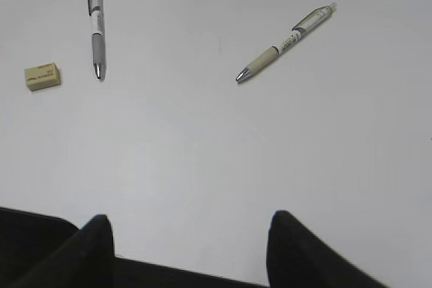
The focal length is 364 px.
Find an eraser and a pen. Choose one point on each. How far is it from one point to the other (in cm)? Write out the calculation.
Eraser: pixel (42, 76), depth ~ 37.8 cm
Pen: pixel (288, 41), depth ~ 38.4 cm
Gap across the image ~ 25.7 cm
Depth gap = 38.4 - 37.8 = 0.6 cm
Total distance = sqrt(gap across the image**2 + depth gap**2) = sqrt(25.7**2 + 0.6**2) = 25.7 cm
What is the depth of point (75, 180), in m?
0.34
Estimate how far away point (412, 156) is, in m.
0.34
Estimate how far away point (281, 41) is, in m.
0.39
